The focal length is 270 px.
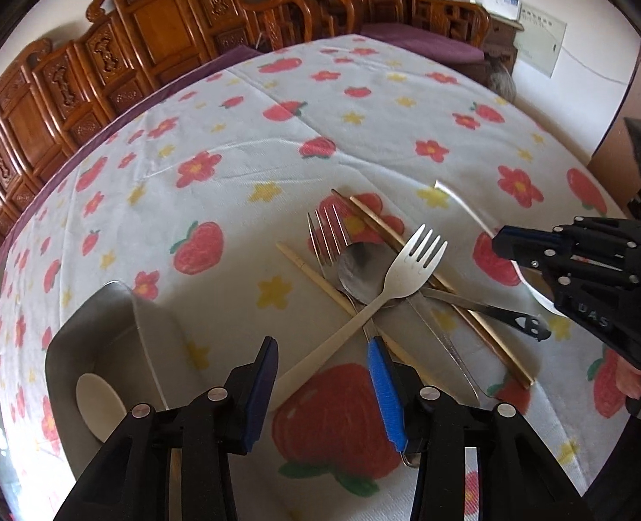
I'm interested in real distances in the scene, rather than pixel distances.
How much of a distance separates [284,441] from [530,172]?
33.4 cm

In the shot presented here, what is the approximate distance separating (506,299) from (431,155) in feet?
0.49

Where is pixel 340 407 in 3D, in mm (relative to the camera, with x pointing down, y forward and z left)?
(85, 137, -12)

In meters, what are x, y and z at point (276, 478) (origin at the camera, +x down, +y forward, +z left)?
(0.130, 0.117, 0.027)

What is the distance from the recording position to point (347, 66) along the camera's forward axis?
0.35 metres

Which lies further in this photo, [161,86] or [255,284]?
[161,86]

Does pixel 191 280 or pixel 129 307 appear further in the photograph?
pixel 191 280

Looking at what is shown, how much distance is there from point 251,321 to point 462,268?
150 millimetres

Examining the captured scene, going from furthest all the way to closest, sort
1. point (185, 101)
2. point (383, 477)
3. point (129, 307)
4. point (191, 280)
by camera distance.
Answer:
point (185, 101), point (191, 280), point (129, 307), point (383, 477)

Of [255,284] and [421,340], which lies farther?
[255,284]

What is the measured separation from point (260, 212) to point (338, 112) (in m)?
0.16

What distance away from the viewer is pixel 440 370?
0.14 m

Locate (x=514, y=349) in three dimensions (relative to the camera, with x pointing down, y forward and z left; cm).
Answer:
(5.8, 13.7, -13.2)

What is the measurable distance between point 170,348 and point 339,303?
110 mm

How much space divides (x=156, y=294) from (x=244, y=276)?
0.262ft

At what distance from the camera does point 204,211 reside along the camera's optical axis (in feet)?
0.72

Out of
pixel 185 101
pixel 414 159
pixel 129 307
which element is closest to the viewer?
pixel 129 307

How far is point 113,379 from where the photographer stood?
15.1 cm

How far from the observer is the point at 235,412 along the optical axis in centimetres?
7.0

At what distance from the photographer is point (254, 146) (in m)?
0.26

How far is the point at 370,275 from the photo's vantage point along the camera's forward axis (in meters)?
0.17

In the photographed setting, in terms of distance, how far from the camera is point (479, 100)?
0.28 m

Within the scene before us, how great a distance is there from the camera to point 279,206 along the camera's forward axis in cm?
21.1
